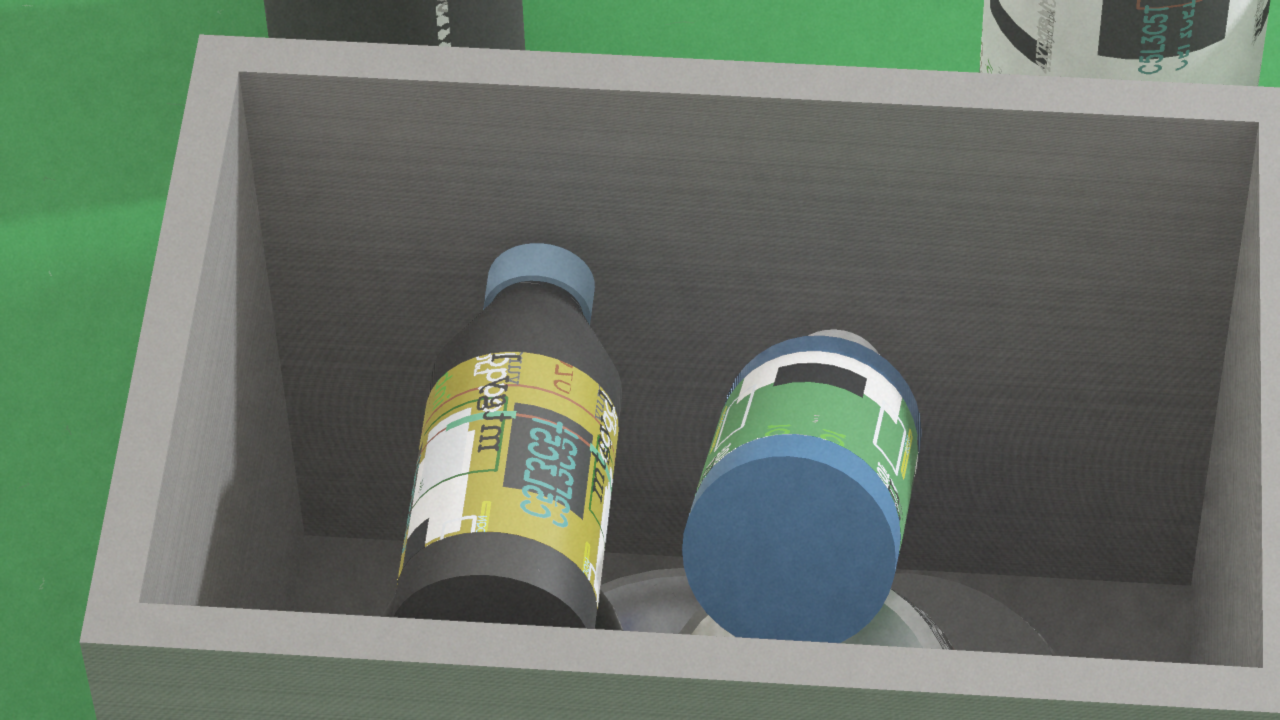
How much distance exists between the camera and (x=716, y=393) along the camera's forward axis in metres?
1.243

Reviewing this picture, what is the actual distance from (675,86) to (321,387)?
0.176 m

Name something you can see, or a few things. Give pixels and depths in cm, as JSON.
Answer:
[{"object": "bottle", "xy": [804, 492], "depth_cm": 108.8}]

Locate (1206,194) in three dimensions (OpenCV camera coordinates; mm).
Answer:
(154, -45, 1154)

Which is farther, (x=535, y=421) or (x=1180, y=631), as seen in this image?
(x=1180, y=631)

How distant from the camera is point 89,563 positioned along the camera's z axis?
131.7 centimetres

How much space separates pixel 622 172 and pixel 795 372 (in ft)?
0.252

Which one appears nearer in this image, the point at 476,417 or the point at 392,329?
the point at 476,417

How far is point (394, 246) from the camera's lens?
1.201 m

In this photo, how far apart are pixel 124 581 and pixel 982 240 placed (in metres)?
0.274

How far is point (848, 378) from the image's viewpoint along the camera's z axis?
114.0 cm

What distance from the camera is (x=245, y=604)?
120.8 centimetres

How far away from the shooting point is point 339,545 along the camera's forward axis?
4.316ft

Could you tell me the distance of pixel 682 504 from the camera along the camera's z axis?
128.8 centimetres

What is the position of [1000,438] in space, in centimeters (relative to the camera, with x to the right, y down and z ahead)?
(10.6, 2.3, 124.9)

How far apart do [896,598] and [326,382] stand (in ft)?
0.662

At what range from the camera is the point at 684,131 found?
1151 millimetres
